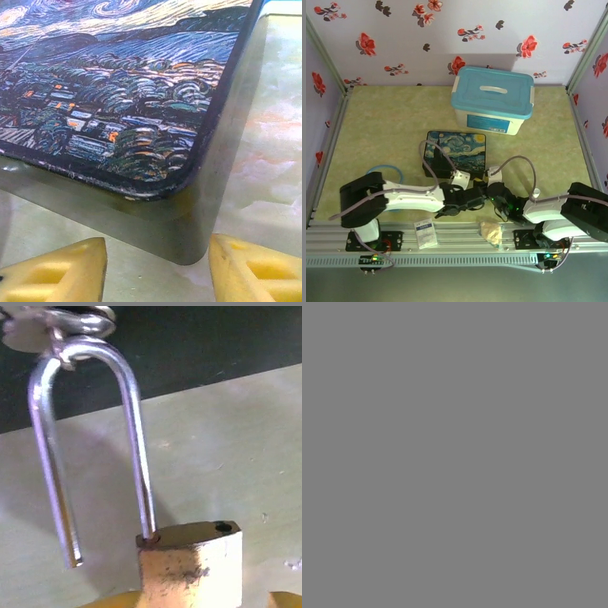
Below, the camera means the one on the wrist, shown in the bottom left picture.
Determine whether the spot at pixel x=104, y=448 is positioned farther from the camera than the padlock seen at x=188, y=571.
yes

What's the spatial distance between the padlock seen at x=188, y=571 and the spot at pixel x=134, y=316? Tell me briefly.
Around 6.6 centimeters.

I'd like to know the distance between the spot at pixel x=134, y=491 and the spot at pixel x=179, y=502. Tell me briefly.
About 1.7 centimeters apart.

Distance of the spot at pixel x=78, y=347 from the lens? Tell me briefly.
It's roughly 8.1 centimeters from the lens.

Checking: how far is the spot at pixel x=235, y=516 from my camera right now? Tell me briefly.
Depth: 12.1 centimeters.

